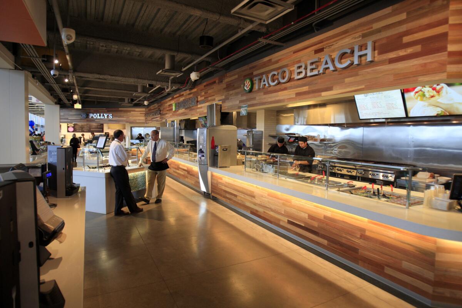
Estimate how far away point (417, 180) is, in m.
2.930
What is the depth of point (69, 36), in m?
4.324
